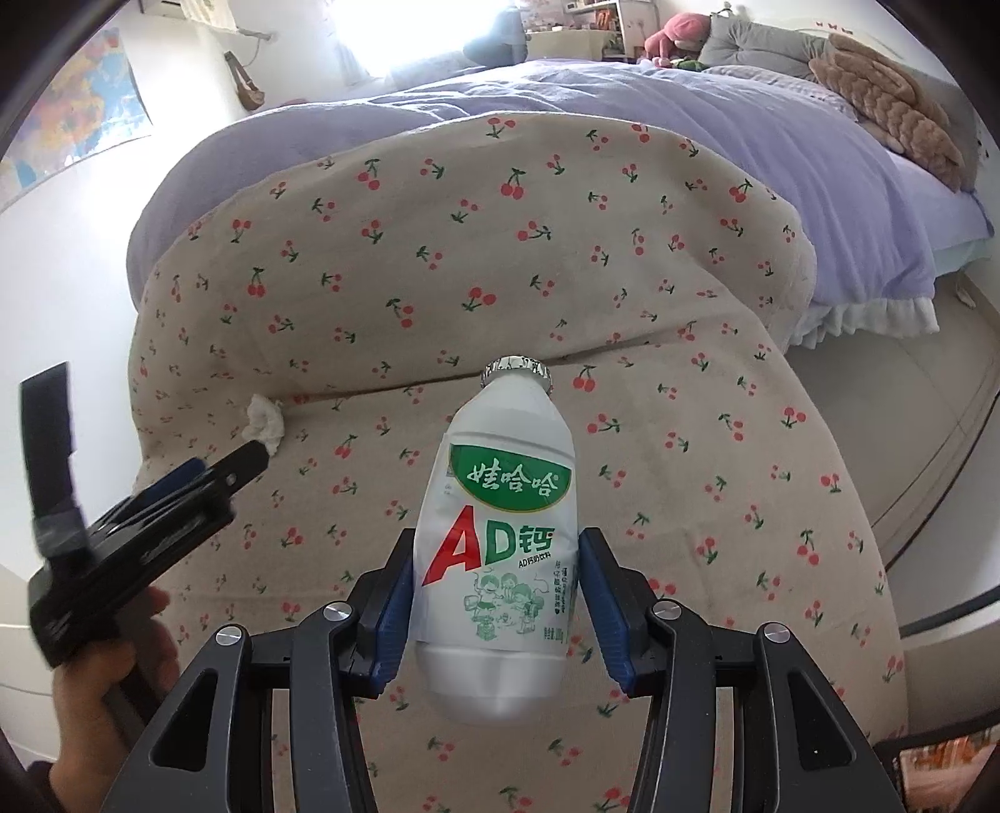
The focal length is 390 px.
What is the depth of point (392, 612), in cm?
7.7
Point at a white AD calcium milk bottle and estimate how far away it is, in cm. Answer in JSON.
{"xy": [494, 546], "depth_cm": 9.4}
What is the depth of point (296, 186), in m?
0.153
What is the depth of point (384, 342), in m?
0.206
